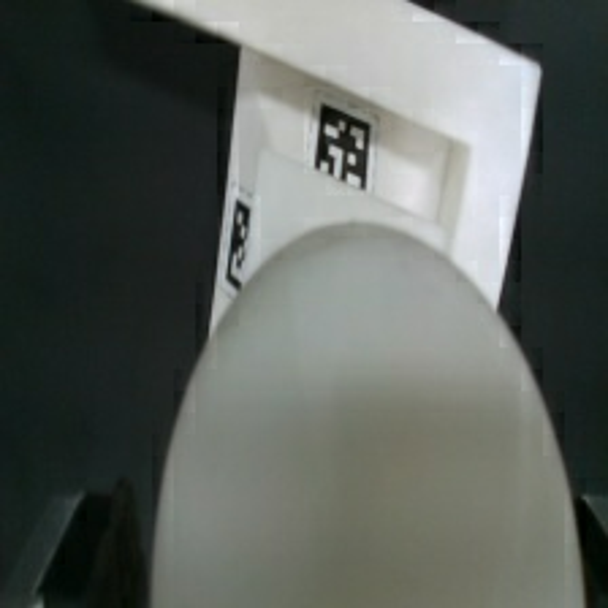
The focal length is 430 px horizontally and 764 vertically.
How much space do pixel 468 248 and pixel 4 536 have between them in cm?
22.5

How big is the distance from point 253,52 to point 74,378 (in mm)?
117

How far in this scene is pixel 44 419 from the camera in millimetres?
199

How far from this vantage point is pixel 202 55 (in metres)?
0.178

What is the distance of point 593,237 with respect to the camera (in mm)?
190

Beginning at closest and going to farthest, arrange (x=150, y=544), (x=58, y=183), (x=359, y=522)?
(x=359, y=522) → (x=58, y=183) → (x=150, y=544)

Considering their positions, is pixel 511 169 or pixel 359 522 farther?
pixel 511 169

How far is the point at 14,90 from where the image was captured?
0.179 m

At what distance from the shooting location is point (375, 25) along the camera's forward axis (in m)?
0.149

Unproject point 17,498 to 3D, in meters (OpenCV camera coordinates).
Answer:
(-0.139, 0.053, 0.204)

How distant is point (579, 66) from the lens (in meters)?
0.180

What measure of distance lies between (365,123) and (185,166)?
0.077 meters

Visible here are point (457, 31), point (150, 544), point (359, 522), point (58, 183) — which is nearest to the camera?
point (359, 522)

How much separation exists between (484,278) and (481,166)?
2.4 cm

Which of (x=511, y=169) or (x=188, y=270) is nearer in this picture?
(x=511, y=169)

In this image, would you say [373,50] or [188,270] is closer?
[373,50]

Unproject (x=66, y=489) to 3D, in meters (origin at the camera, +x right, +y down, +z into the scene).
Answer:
(-0.115, 0.051, 0.204)

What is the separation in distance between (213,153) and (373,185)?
0.069m

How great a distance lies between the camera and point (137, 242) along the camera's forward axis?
0.617 feet

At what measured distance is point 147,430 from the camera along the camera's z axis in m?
0.200

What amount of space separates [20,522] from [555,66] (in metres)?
0.269

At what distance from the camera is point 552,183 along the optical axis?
18.6 cm

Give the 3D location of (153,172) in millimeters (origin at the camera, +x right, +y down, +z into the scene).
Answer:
(-66, -31, 184)
